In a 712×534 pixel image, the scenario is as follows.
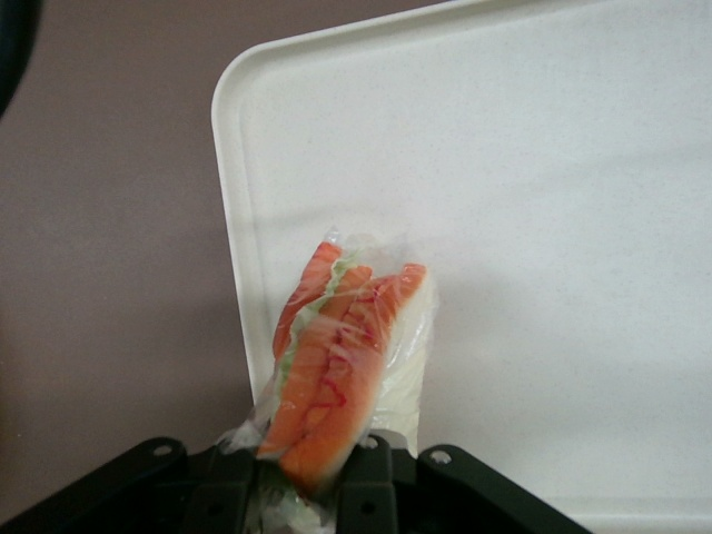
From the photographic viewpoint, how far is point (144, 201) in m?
0.250

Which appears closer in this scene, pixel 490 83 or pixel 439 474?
pixel 439 474

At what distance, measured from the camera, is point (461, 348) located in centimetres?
22.2

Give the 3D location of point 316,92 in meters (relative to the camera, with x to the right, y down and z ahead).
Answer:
(-0.022, -0.093, 0.222)

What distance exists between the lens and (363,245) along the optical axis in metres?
0.225

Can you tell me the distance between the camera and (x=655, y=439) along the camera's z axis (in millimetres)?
209

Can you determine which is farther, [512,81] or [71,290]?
[71,290]

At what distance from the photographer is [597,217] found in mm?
204

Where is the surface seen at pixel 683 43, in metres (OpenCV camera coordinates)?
(0.143, -0.101, 0.190)

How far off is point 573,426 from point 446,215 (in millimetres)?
124

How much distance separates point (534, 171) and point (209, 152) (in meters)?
0.172

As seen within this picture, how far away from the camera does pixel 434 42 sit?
209 millimetres

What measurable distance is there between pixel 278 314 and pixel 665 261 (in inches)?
7.62

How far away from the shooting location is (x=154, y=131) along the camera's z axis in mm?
244

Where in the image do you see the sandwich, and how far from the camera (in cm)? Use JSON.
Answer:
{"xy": [346, 368], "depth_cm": 12.7}

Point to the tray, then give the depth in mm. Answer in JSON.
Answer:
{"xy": [534, 223], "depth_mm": 209}

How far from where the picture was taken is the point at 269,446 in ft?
0.375

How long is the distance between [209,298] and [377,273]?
10.1 centimetres
